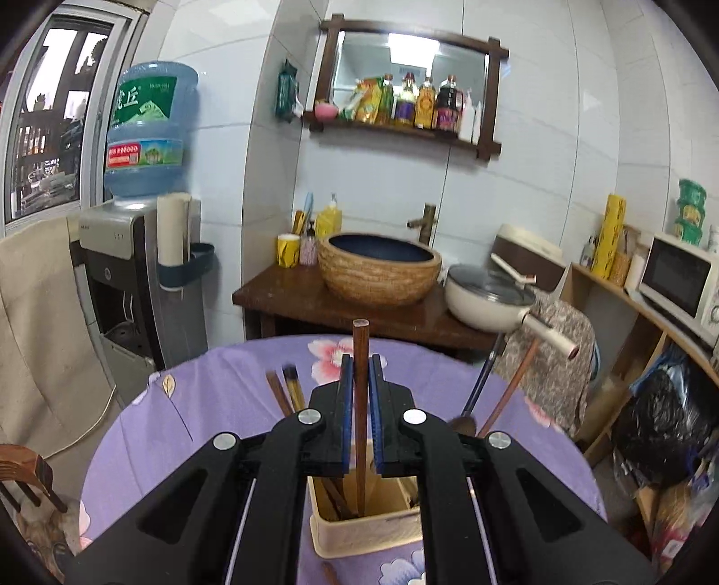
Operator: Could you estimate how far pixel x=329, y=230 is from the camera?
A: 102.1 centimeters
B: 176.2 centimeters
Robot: A
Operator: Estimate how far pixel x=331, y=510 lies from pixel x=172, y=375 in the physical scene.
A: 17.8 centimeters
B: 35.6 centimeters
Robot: B
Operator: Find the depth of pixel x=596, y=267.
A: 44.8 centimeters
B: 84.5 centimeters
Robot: B
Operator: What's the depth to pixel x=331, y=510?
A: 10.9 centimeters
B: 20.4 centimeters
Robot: B
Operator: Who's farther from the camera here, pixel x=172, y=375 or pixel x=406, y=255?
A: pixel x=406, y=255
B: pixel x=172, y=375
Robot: A
